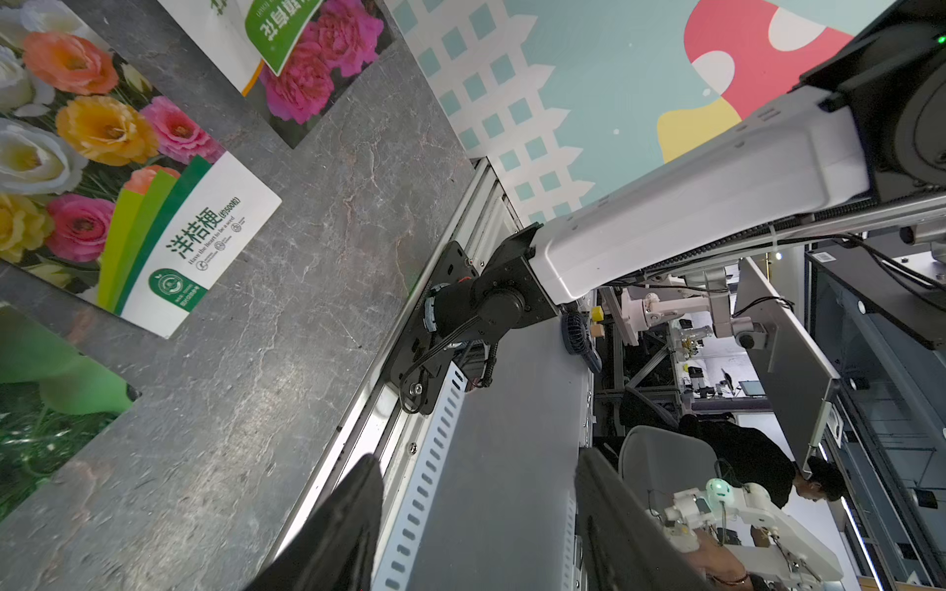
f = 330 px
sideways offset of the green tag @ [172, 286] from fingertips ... left: 7.1 inches
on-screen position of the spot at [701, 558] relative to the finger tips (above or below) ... below
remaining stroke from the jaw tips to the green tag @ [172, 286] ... 4.4 inches
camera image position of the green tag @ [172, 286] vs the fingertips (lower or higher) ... higher
